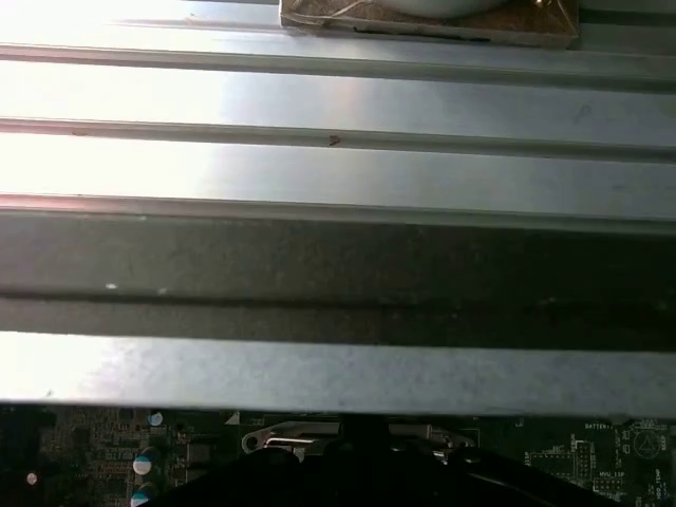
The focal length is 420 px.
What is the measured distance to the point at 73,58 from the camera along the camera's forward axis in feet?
0.736

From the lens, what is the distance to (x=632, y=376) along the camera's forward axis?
0.138 ft

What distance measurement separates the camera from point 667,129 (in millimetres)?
227

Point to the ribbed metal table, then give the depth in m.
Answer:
(338, 105), 0.223 m

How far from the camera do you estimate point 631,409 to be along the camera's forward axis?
42 mm

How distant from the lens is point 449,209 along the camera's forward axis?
21.7cm

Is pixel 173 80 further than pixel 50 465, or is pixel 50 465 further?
pixel 173 80

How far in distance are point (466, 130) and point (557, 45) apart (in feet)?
0.233

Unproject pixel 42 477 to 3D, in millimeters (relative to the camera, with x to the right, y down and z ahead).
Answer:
(-126, 94, 178)

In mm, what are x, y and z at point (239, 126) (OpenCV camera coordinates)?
(-50, -69, 218)

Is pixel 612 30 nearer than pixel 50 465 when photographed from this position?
No

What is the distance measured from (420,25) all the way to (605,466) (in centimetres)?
23.4

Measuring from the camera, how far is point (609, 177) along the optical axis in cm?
22.1

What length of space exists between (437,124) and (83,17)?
198 mm

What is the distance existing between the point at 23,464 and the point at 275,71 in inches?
8.67

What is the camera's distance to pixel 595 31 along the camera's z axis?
23.2 cm

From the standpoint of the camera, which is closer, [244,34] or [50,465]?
[50,465]

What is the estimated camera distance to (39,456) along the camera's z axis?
0.587 feet
